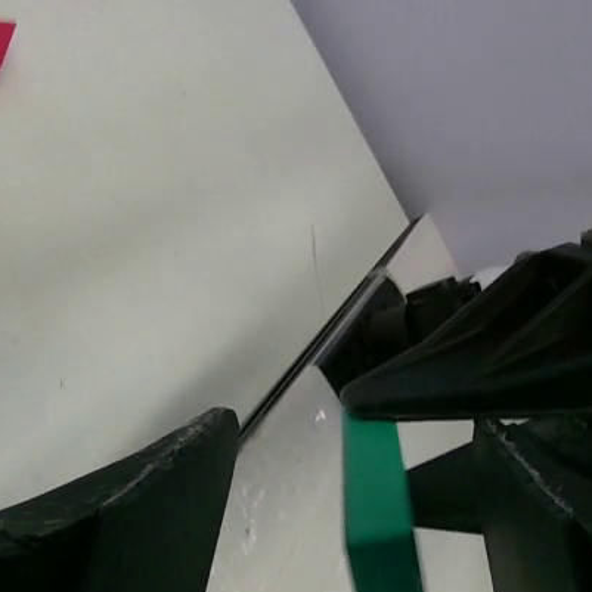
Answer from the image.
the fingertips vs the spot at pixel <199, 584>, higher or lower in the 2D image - higher
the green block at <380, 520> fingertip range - 33mm
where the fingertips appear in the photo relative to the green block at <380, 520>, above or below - above
